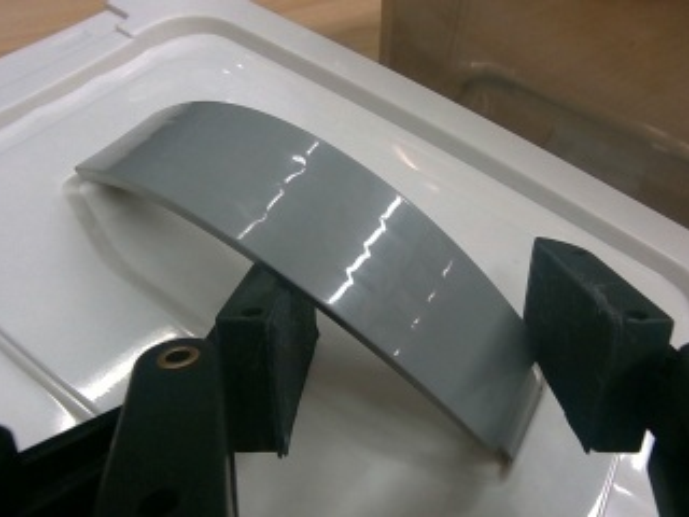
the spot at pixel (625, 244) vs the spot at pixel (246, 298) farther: the spot at pixel (625, 244)
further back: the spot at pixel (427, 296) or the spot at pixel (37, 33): the spot at pixel (37, 33)
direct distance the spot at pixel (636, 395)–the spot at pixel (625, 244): 120 mm
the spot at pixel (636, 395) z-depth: 74 mm
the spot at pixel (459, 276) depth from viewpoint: 93 mm
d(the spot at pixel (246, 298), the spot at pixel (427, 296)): 34 mm
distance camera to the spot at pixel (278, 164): 92 mm
